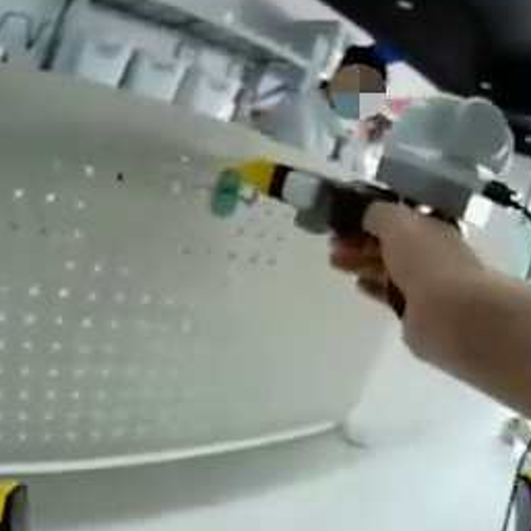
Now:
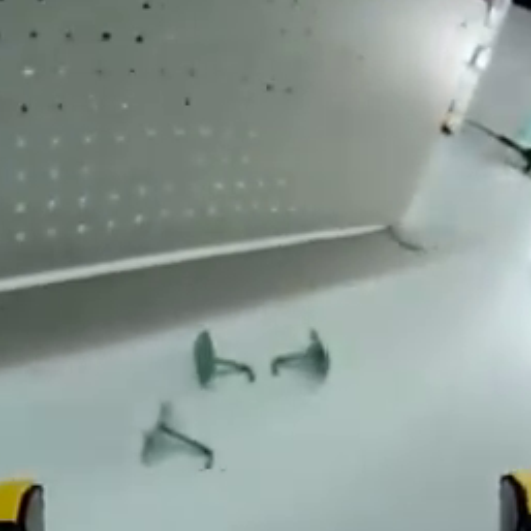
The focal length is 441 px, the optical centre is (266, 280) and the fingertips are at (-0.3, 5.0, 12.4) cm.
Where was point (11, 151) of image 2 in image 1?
out of view
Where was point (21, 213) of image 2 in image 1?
out of view
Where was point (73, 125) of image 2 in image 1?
[41, 334]
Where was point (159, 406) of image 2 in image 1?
out of view
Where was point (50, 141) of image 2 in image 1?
[23, 345]
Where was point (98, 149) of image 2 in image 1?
[62, 357]
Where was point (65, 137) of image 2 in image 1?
[35, 343]
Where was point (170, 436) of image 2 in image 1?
out of view
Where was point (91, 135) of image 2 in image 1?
[58, 344]
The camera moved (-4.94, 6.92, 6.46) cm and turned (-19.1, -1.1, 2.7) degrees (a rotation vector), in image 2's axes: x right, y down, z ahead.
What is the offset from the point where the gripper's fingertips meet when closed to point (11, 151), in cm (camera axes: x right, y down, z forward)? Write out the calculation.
Same point in image 1: out of view, so can't triangulate
Depth by eye ≈ 26.2 cm
Right of the camera ≈ -17.9 cm
Down from the camera ≈ -9.0 cm
From the fingertips = (right, down, depth) - fingertips = (-17.9, -9.0, 26.2) - (-0.3, 5.0, 12.4) = (-17.6, -14.0, 13.8) cm
Between the fingers? no
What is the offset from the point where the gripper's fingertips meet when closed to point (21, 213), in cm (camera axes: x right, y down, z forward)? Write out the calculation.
Same point in image 1: out of view, so can't triangulate
Depth by eye ≈ 29.4 cm
Right of the camera ≈ -18.6 cm
Down from the camera ≈ -5.0 cm
From the fingertips = (right, down, depth) - fingertips = (-18.6, -5.0, 29.4) - (-0.3, 5.0, 12.4) = (-18.3, -10.0, 17.0) cm
Between the fingers? no
